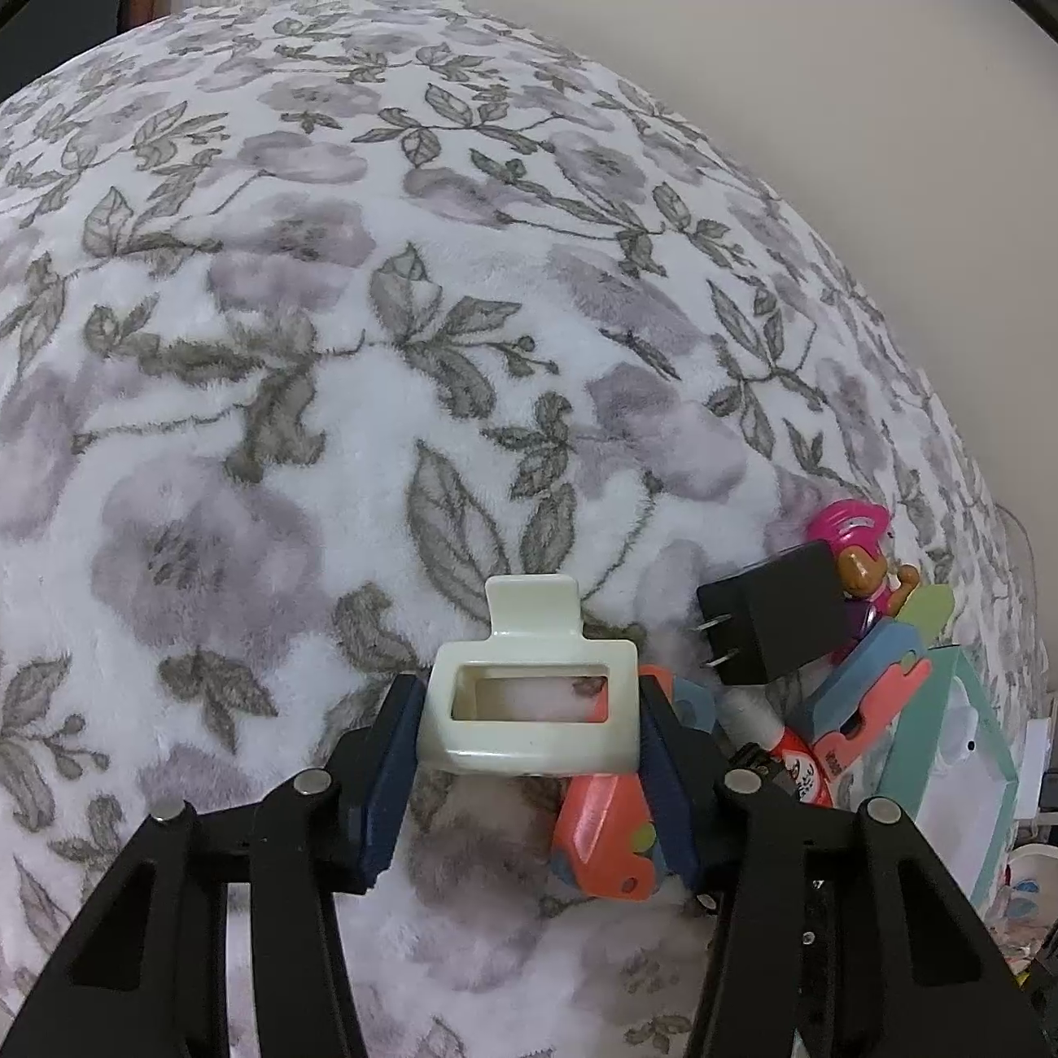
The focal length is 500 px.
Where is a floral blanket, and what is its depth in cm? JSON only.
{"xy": [286, 325], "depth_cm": 13.9}
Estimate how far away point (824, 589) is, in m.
0.16
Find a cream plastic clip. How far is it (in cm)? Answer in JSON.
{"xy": [534, 637], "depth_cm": 12.4}
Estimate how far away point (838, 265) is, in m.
0.30
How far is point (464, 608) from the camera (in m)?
0.14
